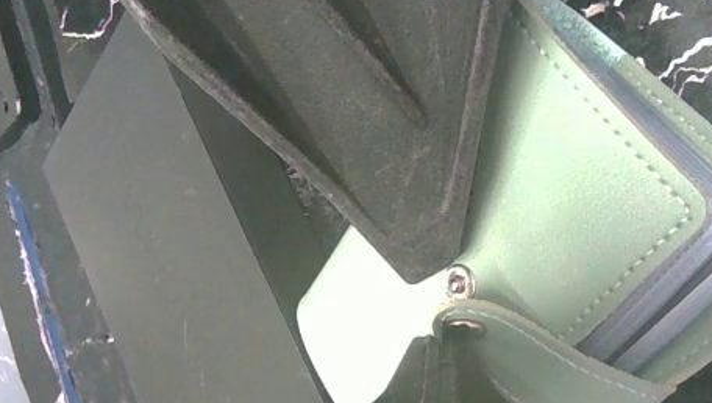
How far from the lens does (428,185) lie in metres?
0.131

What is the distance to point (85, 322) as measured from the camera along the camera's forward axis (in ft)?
1.134

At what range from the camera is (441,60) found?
120mm

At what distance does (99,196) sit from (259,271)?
3.63 inches

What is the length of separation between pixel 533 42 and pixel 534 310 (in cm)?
5.2

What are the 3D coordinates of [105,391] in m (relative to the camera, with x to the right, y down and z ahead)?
(-0.121, 0.093, 0.341)

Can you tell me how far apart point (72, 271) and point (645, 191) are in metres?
0.303

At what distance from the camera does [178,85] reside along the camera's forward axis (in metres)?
0.219

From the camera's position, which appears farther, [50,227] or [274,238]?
[50,227]

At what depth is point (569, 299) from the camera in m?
0.128

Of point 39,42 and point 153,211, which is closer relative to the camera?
point 153,211

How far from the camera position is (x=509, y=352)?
0.132 metres

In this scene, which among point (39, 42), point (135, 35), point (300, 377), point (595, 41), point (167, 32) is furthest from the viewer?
point (39, 42)

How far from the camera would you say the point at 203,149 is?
0.212 meters

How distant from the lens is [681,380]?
0.127m

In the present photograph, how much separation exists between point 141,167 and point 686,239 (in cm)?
18.1

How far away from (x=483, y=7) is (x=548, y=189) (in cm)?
3.7

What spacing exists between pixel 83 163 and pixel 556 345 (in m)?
0.200

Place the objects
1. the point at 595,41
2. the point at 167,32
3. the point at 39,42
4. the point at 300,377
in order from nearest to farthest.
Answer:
1. the point at 167,32
2. the point at 595,41
3. the point at 300,377
4. the point at 39,42

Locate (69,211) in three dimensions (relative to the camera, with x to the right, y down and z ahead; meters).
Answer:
(-0.109, 0.005, 0.279)

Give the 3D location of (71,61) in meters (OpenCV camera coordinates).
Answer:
(-0.123, -0.060, 0.321)

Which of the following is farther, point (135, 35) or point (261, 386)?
point (135, 35)

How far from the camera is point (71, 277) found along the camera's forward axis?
13.80 inches
